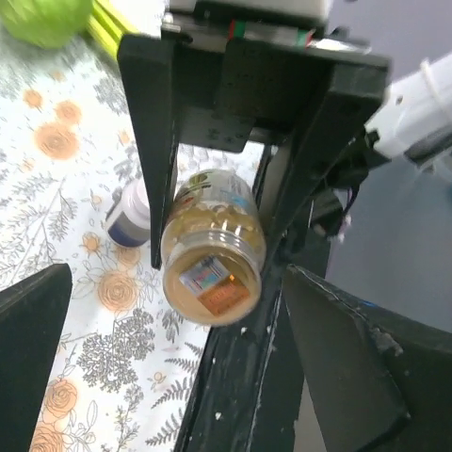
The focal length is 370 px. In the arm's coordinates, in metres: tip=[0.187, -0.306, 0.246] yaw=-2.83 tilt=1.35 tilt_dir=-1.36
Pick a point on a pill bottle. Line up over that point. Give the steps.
Pill bottle: pixel (212, 240)
Going straight down, the gripper lands at: (177, 274)
Gap right in the picture ≈ 0.008 m
Gap up in the picture ≈ 0.011 m
Picture right, in the arm's axes = (cos(yaw), sin(yaw)) = (cos(-2.83), sin(-2.83)) = (-0.952, -0.307)
Picture up, in the arm's axes = (-sin(yaw), cos(yaw)) = (0.307, -0.952)
Move = gap right · picture right + gap up · picture up = 0.008 · (-0.952, -0.307) + 0.011 · (0.307, -0.952) = (-0.004, -0.013) m
Target = tip + move = (0.187, -0.306) + (-0.004, -0.013) = (0.183, -0.319) m
Distance to move = √((-0.004)² + (-0.013)²) = 0.014 m
Lined up before moving (within 0.02 m)? 0.014 < 0.02, so yes
